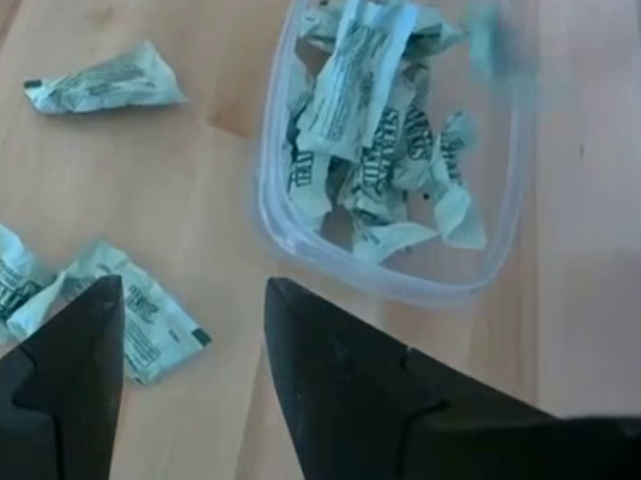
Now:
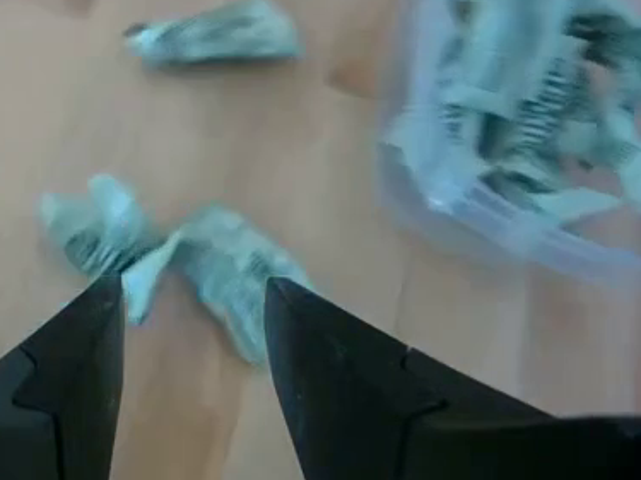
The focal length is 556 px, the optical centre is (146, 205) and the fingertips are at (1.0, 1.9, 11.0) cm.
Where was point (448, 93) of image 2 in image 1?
[298, 141]
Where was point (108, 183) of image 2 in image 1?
[3, 230]
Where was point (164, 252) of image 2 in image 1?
[53, 290]
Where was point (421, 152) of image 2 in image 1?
[272, 196]
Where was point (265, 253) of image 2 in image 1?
[143, 286]
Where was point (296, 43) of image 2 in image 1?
[178, 91]
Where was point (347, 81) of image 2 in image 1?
[227, 121]
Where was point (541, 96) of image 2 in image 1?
[375, 142]
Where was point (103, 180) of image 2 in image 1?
out of view
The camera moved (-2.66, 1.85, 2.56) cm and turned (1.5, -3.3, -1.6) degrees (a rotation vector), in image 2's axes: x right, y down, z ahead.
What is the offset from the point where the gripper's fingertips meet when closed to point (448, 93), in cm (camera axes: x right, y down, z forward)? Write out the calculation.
In image 1: (298, 141)
Lens distortion: small
Corrected for the turn = (298, 141) rotated by (-1.5, 3.3, 1.6) degrees = (334, 159)
Disparity in x = 334 − 448 = -114 px
Pixels from centre = 334 − 146 = 188 px
Depth = (focal length × move right − pixels from centre × move ahead) / disparity = (556 × (-2.66) − 188 × 2.56) / (-114) = (-1478.96 − 481.28) / (-114) = -1960.24 / (-114) = 17.2 cm
Right of the camera = (x − centre x) × depth / focal length = (448 − 146) × 17.2 / 556 = 9.3 cm
Down from the camera = (y − centre y) × depth / focal length = (93 − 205) × 17.2 / 556 = -3.5 cm
Offset = (right, down, depth) − fingertips = (9.3, -3.5, 17.2) − (1.0, 1.9, 11.0) = (8.3, -5.4, 6.2) cm
Would the fingertips close on that exact spot? no
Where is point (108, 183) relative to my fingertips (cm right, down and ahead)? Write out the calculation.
In image 1: (3, 230)
Lens distortion: small
Corrected for the turn = (3, 230) rotated by (-1.5, 3.3, 1.6) degrees = (36, 241)
Disparity in x = 36 − 108 = -72 px
Pixels from centre = 36 − 146 = -110 px
Depth = (focal length × move right − pixels from centre × move ahead) / disparity = (556 × (-2.66) − (-110) × 2.56) / (-72) = (-1478.96 − (-281.6)) / (-72) = -1197.36 / (-72) = 16.6 cm
Right of the camera = (x − centre x) × depth / focal length = (108 − 146) × 16.6 / 556 = -1.1 cm
Down from the camera = (y − centre y) × depth / focal length = (183 − 205) × 16.6 / 556 = -0.7 cm
Offset = (right, down, depth) − fingertips = (-1.1, -0.7, 16.6) − (1.0, 1.9, 11.0) = (-2.1, -2.6, 5.6) cm
Would the fingertips close on that exact spot? no
